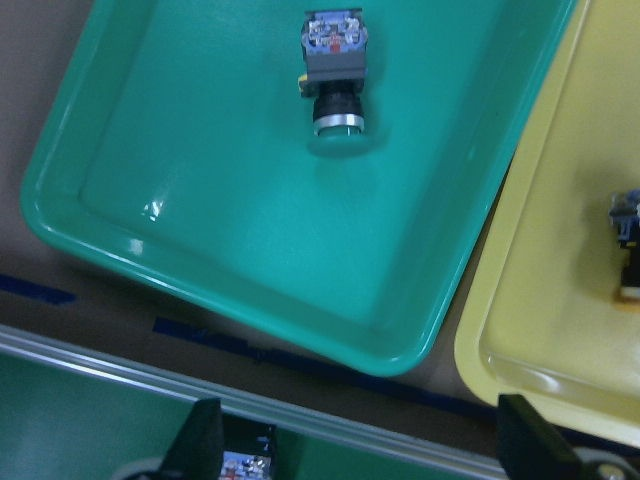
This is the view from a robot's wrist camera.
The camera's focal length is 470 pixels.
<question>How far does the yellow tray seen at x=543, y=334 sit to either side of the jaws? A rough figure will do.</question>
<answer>Right: 13 centimeters.</answer>
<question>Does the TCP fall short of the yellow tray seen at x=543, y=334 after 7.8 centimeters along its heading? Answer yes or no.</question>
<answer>Yes.</answer>
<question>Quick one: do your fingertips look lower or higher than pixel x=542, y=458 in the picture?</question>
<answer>Higher.</answer>
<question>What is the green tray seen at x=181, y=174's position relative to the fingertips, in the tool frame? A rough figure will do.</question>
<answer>Left: 10 centimeters, up: 8 centimeters and forward: 13 centimeters.</answer>
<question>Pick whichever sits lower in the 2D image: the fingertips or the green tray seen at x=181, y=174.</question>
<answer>The fingertips.</answer>
